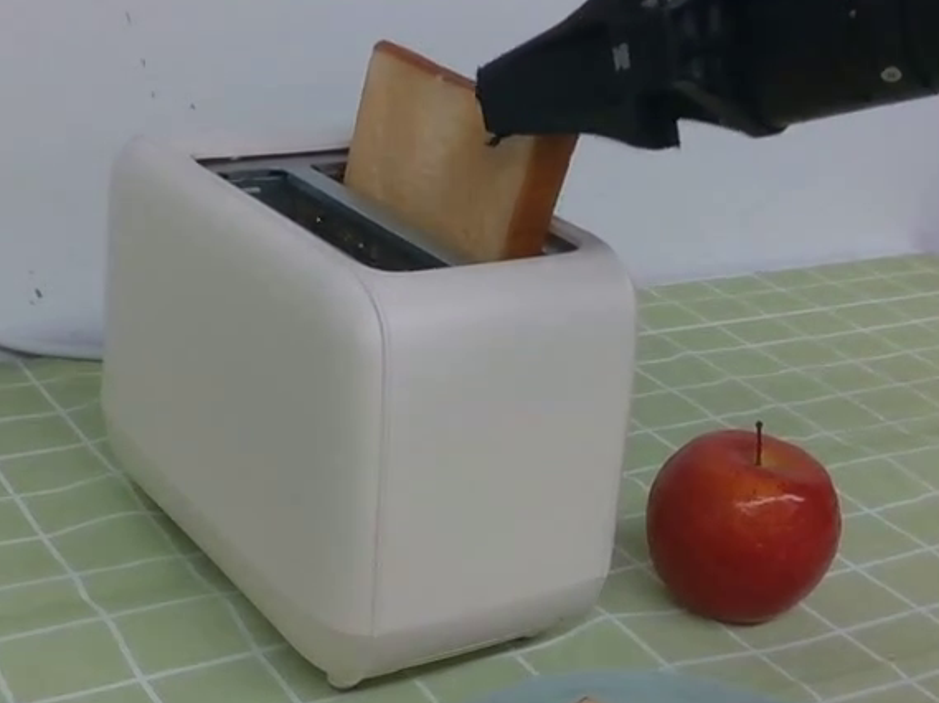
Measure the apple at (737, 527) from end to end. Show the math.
True size ≈ 8.2 cm
Endpoints: (671, 594), (810, 455)
Size in pixels = √((810 - 671)² + (594 - 455)²) = 197 px
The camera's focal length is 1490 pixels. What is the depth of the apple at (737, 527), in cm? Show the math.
Depth = focal length · true size / size in pixels = 1490 · 8.2 / 197 = 62.0 cm
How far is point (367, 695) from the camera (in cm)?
56.7
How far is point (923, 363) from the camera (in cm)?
95.3
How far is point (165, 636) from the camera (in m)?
0.592
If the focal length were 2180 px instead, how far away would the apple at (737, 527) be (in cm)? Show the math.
Depth = focal length · true size / size in pixels = 2180 · 8.2 / 197 = 90.7 cm
